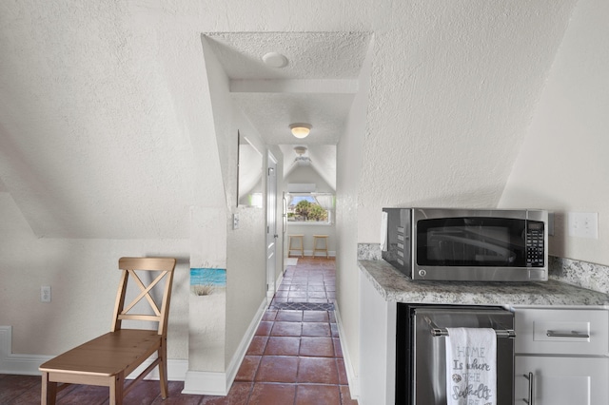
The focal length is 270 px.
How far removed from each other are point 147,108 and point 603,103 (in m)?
2.19

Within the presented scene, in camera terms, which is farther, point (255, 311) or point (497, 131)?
point (255, 311)

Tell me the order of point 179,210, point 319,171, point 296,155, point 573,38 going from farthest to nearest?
point 319,171, point 296,155, point 179,210, point 573,38

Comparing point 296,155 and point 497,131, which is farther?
point 296,155

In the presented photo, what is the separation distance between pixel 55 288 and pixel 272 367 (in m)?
1.80

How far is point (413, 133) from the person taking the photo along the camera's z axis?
5.00ft

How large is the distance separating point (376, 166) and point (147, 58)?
1.38 metres

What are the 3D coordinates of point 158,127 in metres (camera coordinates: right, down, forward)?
(-0.88, -0.45, 1.62)

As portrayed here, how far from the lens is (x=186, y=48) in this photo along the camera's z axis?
1.34m

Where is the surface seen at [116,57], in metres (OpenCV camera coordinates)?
(-0.98, -0.75, 1.40)

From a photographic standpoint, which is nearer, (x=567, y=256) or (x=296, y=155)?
(x=567, y=256)

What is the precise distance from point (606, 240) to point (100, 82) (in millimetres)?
2540

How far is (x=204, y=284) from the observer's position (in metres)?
1.83

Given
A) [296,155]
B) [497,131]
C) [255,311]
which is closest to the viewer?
[497,131]

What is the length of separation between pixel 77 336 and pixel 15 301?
1.81 feet

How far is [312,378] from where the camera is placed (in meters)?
1.96

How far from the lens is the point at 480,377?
98 cm

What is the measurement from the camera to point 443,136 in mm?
1530

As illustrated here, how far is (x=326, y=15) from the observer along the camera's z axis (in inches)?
48.7

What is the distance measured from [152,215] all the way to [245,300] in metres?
1.10

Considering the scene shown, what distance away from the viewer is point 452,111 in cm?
146

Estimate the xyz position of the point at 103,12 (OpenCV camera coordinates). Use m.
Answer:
(-0.96, -0.90, 1.28)

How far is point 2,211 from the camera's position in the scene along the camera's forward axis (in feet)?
6.79
